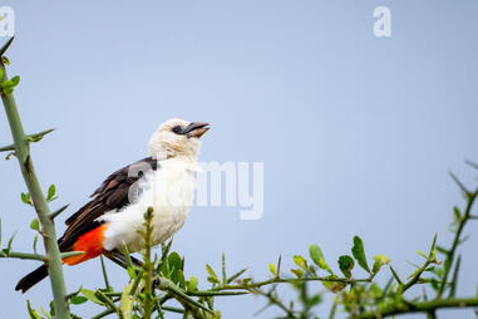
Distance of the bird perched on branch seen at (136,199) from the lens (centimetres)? 73.5 cm from the camera.
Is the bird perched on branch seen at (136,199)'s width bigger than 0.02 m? Yes.
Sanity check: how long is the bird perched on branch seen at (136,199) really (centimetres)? That's around 16.8 cm.
